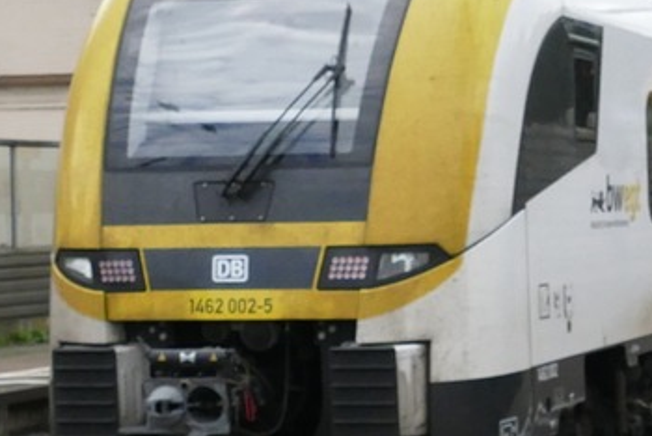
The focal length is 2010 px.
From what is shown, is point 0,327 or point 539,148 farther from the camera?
point 0,327

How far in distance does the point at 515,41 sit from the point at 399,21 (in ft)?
1.88

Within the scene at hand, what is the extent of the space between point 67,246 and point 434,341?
6.03 ft

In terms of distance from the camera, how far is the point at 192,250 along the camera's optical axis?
9006mm

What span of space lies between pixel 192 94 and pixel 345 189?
97cm

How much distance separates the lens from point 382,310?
8.59 meters

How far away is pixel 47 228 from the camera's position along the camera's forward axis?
72.0 feet

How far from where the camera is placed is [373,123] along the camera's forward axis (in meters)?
8.89

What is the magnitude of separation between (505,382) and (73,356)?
1933 mm

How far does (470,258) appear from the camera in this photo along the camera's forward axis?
344 inches

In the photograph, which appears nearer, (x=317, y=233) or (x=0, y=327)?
(x=317, y=233)

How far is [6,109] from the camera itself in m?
28.1

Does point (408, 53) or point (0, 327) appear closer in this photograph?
point (408, 53)

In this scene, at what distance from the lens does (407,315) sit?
339 inches

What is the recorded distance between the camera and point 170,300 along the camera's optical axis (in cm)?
897

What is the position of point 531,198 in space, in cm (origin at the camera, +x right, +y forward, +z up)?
(95, 930, 9)

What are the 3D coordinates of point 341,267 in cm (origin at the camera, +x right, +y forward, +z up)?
(7, 871, -21)

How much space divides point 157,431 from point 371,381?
3.24ft

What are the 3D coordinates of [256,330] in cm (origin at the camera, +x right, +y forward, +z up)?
(-31, 885, -49)

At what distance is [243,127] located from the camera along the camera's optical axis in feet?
30.0

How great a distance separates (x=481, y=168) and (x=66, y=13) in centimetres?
1945
